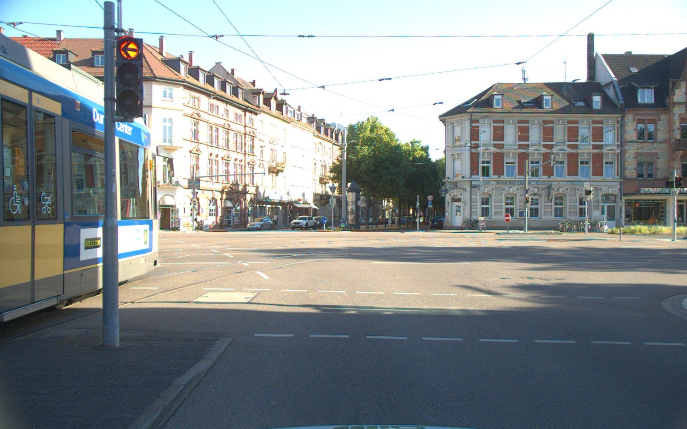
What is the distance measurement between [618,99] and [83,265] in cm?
6043

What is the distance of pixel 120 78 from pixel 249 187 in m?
68.7

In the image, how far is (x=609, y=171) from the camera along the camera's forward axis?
58.8 metres

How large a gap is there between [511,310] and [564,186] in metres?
52.7

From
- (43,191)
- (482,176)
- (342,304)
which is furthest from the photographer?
(482,176)

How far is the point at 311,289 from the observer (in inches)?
428

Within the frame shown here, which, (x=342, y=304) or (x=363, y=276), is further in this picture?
(x=363, y=276)

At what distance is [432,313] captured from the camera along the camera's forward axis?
28.8ft

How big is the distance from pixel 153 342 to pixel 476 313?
4733 millimetres

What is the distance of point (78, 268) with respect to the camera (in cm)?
769

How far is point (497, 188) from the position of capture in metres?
57.9

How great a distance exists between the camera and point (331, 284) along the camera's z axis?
38.7 feet

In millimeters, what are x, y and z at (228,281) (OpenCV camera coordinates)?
(-2488, 1379, 11928)

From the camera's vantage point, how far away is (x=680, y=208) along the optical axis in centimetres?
6409

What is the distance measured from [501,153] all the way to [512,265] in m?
43.5

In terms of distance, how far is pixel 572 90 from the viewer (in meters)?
61.5

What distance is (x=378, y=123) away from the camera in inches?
2764

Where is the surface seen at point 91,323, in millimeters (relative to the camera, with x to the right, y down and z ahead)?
(-3287, 1373, 7369)

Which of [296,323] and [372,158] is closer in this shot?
[296,323]

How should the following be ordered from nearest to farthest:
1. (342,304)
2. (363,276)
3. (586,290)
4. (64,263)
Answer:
(64,263) < (342,304) < (586,290) < (363,276)

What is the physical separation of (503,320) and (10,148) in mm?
6886

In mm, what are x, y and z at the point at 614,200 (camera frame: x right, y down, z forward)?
(26837, -1036, 58446)
